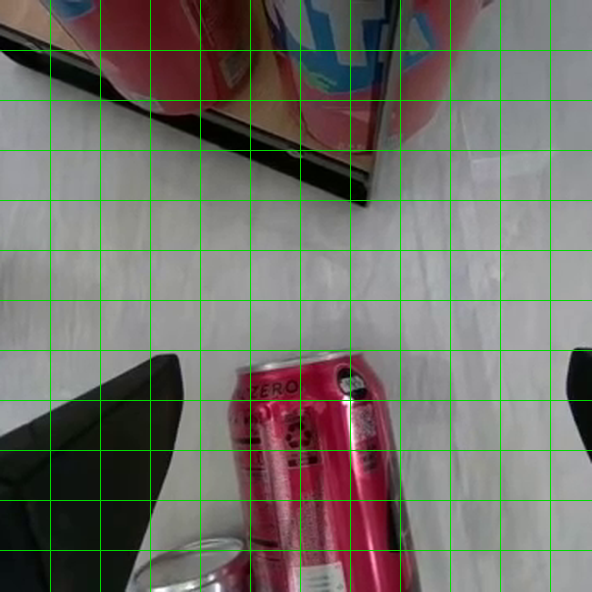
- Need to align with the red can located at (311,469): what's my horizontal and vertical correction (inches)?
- Left: 0.6 inches / down: 2.5 inches
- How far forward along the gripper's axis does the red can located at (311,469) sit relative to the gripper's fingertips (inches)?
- 2.2 inches
